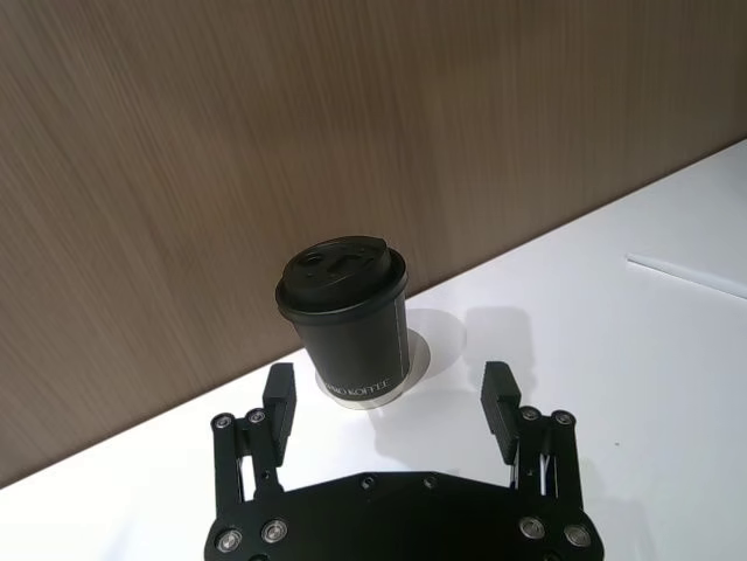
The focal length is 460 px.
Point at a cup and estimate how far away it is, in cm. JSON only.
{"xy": [347, 309], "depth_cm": 27.3}
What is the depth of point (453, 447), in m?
0.285
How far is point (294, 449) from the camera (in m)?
0.309
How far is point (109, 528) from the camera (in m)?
0.286
